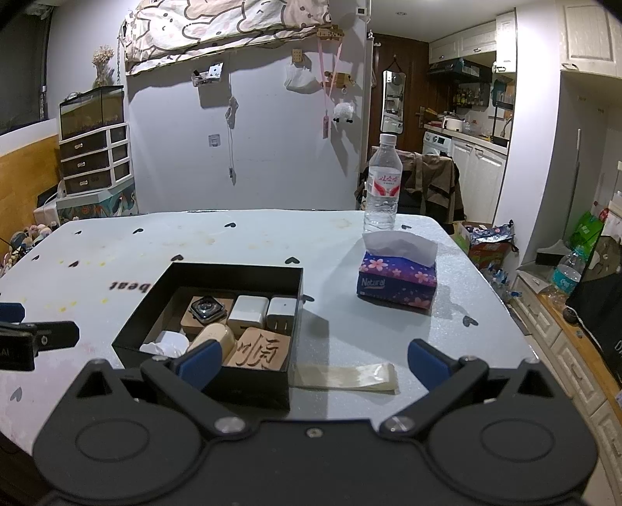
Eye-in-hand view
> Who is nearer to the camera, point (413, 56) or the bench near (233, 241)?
The bench near (233, 241)
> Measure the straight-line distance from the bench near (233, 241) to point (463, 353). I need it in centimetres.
48.7 centimetres
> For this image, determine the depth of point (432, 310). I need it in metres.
0.420 metres
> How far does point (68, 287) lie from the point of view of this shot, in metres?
0.430 metres
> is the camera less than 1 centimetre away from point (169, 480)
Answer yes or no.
No
